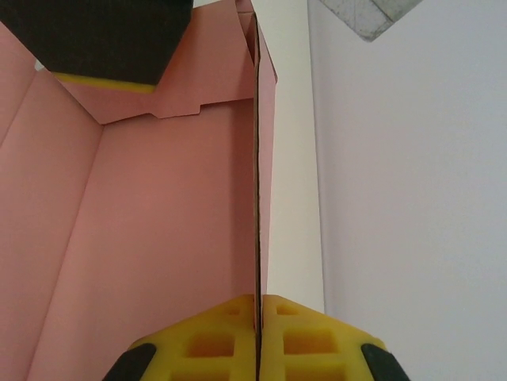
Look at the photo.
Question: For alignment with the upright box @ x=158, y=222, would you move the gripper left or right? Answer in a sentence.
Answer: From the hand's current position, the upright box @ x=158, y=222 is to the left.

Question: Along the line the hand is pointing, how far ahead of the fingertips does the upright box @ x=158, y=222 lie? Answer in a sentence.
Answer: Looking down the gripper's axis, the fingertips are behind the upright box @ x=158, y=222 by 80 millimeters.

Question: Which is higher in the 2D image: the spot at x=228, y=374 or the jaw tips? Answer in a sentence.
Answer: The jaw tips are higher in the 2D image.

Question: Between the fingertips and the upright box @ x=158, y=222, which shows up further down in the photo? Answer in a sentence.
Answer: In the photo, the fingertips appear further down.

